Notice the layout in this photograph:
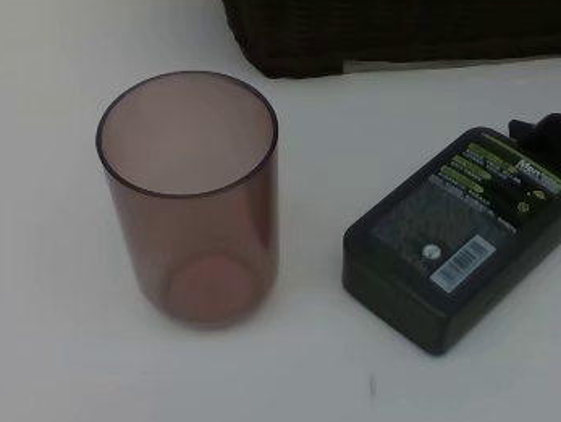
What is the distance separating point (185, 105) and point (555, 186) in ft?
0.562

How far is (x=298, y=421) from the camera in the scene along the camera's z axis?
40.7 centimetres

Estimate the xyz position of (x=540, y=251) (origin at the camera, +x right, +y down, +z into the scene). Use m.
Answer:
(0.120, 0.018, 0.447)

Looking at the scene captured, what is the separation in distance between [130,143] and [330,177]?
0.132 metres

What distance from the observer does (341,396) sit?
0.415 meters

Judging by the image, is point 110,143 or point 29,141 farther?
point 29,141

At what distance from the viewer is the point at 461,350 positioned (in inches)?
16.92

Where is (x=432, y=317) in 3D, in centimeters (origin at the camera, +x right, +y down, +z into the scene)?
(6.4, 4.5, 40.7)

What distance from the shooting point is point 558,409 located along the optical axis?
0.410 m

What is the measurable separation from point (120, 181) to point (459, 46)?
247 mm

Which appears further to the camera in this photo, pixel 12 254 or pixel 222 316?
pixel 12 254

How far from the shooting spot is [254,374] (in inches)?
16.62

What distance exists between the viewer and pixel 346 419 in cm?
40.8

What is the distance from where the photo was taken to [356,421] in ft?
1.335

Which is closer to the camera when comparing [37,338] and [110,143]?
[110,143]

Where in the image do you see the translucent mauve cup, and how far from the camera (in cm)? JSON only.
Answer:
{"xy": [191, 209], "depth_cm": 36.5}

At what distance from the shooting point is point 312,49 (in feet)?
1.733

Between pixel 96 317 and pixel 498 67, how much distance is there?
26.9cm
